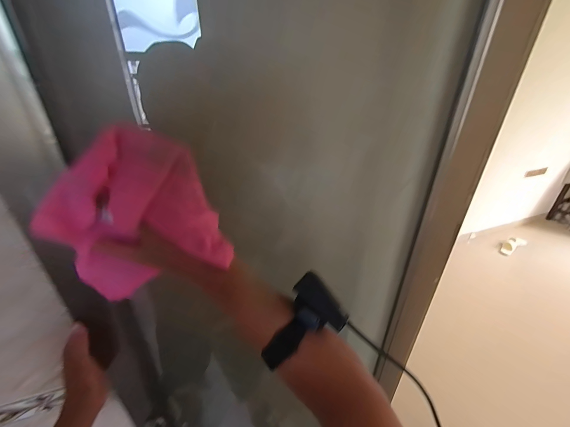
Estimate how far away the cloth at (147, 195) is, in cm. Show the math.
Endpoints: (94, 141), (226, 268)
Actual size: about 21.6 cm
Size in the image = sqrt((226 - 94)^2 + (268 - 141)^2) = 183 px
Focal length: about 270 px
Depth = focal length * actual size / size in the image = 270 * 21.6 / 183 = 31.9 cm
